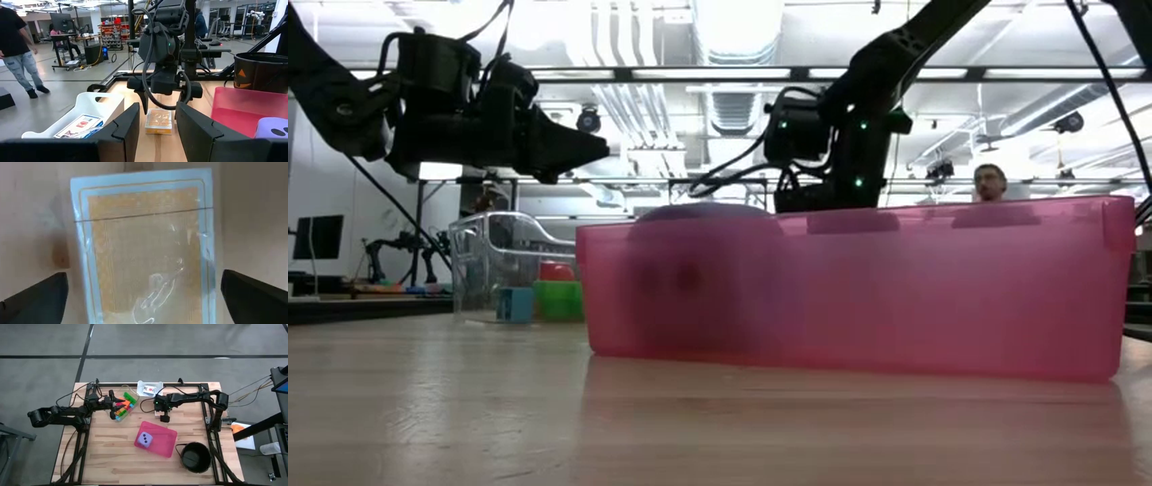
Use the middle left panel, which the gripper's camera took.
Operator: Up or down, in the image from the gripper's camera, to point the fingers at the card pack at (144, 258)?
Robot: Up from the camera's view.
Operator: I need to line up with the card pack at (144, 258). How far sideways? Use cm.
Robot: That's 0.3 cm left.
